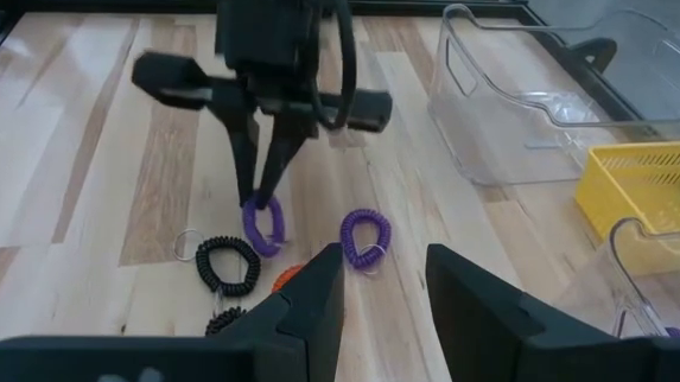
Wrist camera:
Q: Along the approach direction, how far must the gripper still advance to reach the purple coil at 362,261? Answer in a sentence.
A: Counting only the direction the gripper points, the purple coil at 362,261 is ahead of the jaw tips by 16.7 cm.
